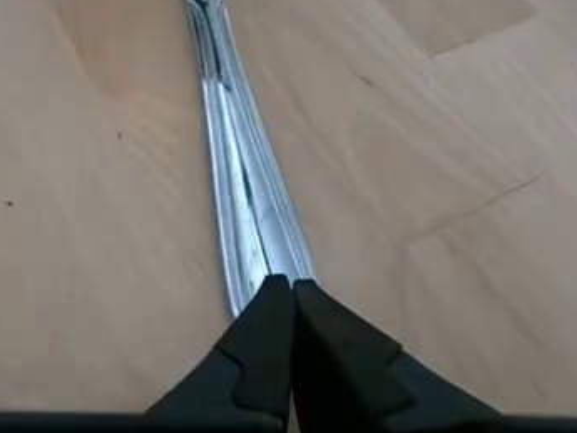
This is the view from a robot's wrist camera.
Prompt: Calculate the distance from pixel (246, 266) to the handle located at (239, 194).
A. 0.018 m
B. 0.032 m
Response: A.

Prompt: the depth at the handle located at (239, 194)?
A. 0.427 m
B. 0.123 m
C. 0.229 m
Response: B.

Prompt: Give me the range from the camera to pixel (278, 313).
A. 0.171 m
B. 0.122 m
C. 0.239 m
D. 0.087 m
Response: D.

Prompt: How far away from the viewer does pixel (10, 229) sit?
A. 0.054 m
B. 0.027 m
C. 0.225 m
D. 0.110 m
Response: D.

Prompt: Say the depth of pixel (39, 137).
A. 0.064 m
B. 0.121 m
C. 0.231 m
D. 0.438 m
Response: B.

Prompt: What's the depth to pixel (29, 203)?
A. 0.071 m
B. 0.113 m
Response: B.

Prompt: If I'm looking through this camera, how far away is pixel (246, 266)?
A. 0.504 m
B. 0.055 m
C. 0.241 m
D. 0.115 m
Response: D.

